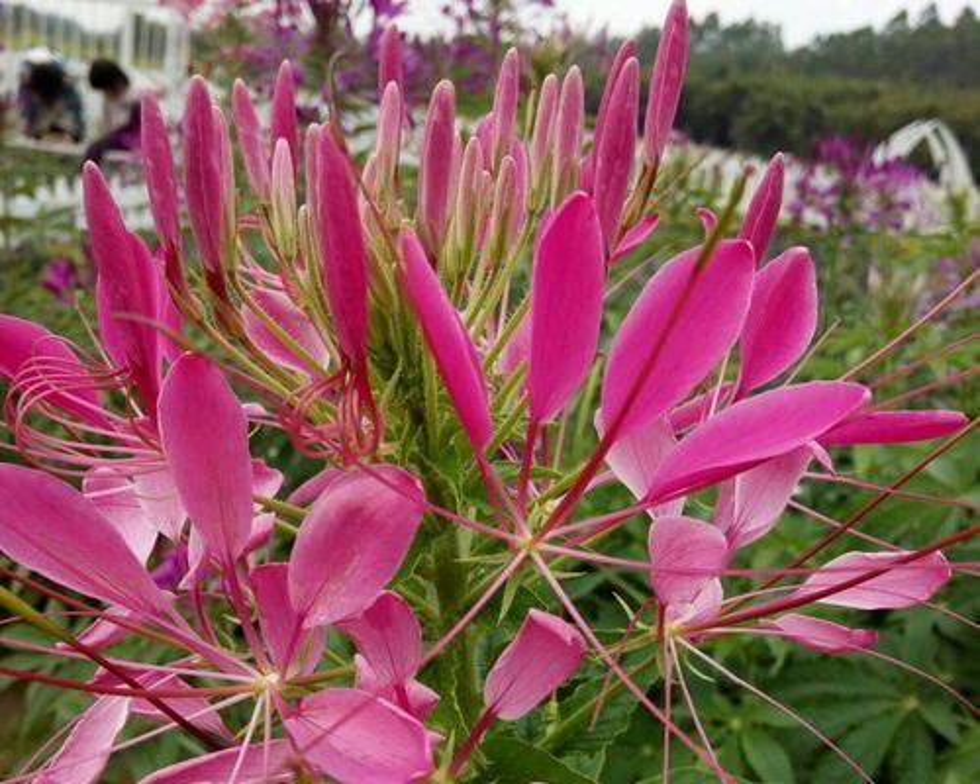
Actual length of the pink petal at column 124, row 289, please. 30 mm
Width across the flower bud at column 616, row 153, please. 5 mm
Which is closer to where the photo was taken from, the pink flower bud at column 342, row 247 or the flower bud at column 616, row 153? the pink flower bud
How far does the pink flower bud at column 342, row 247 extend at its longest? 26 mm
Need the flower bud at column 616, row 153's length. 24 mm
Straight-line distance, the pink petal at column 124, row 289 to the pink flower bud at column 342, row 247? 29 mm
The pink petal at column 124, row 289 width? 8 mm
